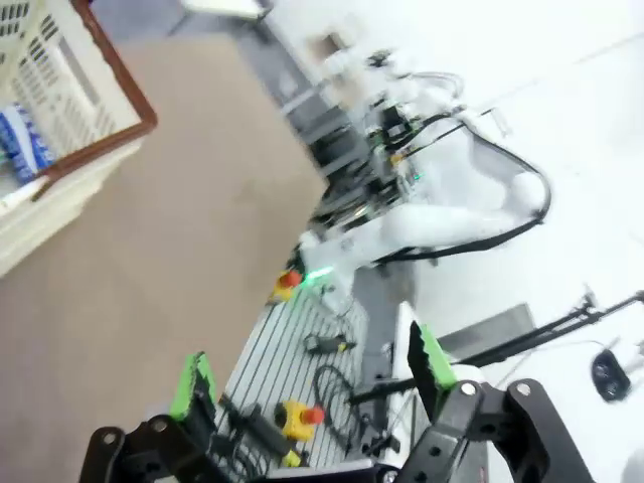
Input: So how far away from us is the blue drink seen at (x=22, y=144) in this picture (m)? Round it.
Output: ~0.32 m.
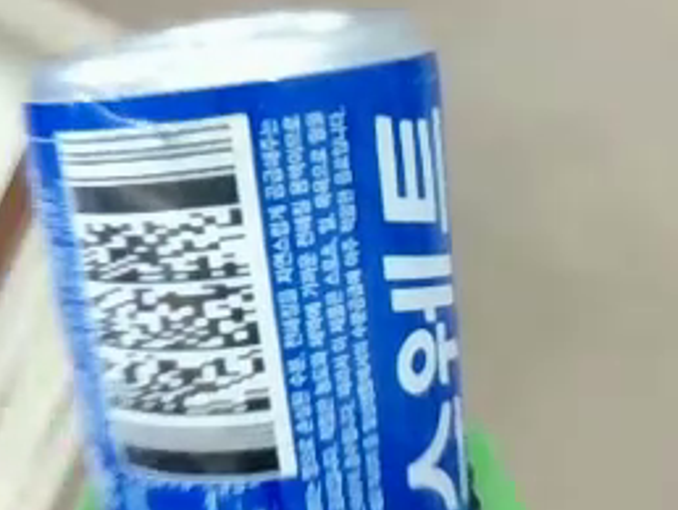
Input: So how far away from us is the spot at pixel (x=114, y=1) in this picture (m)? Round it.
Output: ~0.52 m.
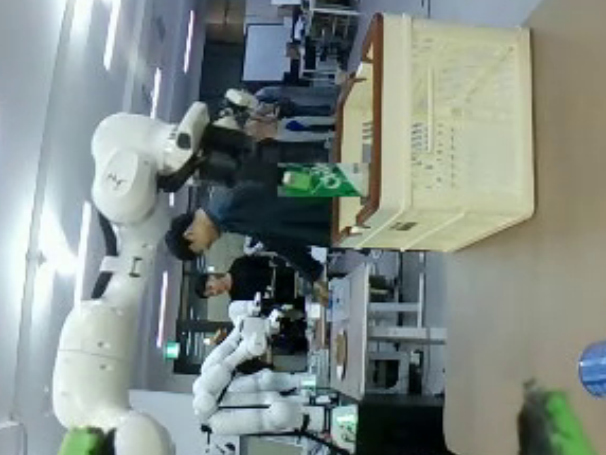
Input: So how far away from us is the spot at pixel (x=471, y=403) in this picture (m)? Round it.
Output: ~1.11 m.
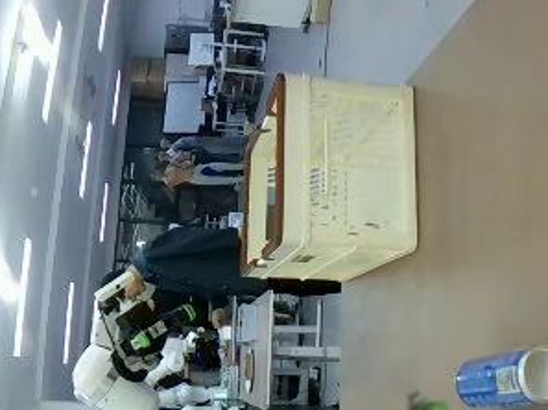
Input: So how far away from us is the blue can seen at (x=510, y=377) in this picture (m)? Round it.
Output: ~0.54 m.
